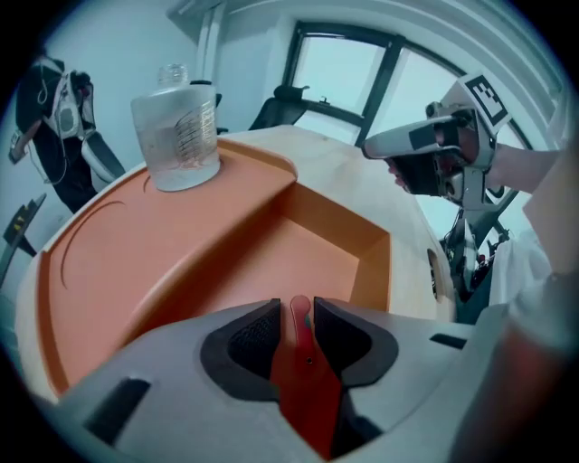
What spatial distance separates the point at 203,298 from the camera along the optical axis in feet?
0.322

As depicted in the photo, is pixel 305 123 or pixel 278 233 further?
pixel 305 123

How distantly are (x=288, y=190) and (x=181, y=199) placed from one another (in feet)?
0.330

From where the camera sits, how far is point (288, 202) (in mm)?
156

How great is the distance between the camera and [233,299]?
10.6 centimetres

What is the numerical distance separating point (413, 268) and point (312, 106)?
1566 mm

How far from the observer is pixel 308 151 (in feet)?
1.351

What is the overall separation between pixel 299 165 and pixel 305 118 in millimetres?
1330

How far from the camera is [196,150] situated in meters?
0.080

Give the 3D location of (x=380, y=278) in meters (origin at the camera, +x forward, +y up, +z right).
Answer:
(0.105, -0.041, 0.077)

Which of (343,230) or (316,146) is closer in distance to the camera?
(343,230)

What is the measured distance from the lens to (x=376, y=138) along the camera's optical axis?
0.308ft

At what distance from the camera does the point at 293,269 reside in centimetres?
13.6

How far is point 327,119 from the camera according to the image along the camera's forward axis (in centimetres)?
109.4

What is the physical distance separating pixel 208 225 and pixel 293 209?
102 mm

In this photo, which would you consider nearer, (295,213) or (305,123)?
(295,213)

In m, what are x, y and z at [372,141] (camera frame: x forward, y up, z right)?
(0.098, 0.080, 0.070)

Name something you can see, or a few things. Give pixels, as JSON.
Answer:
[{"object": "red utility knife", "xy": [305, 372]}]
